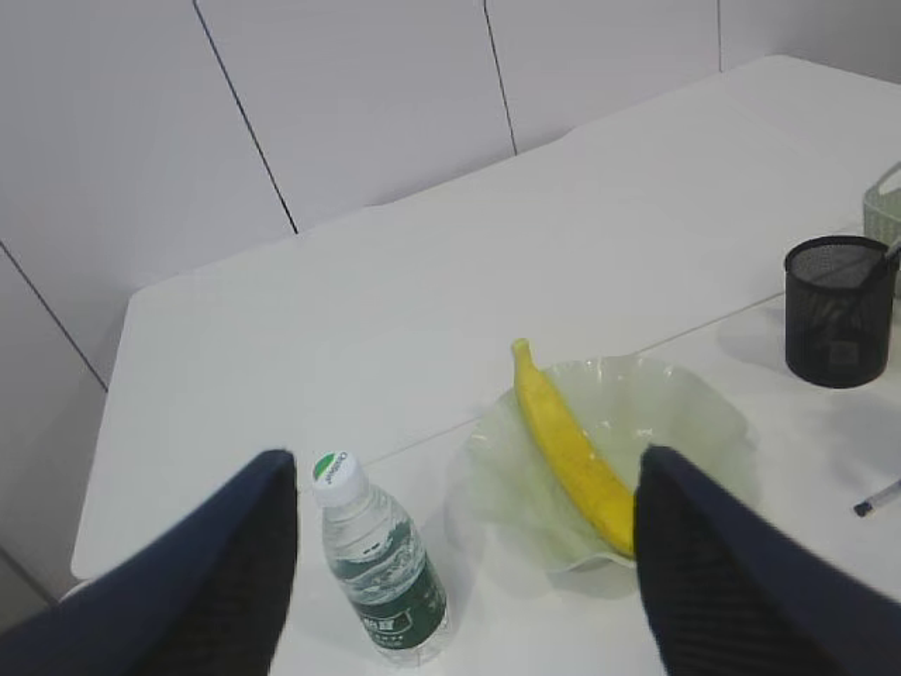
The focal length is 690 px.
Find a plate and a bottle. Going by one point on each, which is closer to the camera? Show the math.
Plate: at (691, 407), depth ≈ 55.7 cm
Bottle: at (376, 571), depth ≈ 42.7 cm
Depths: 42.7 < 55.7
Answer: bottle
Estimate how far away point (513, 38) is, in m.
1.08
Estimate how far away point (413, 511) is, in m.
0.60
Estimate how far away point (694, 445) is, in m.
0.55
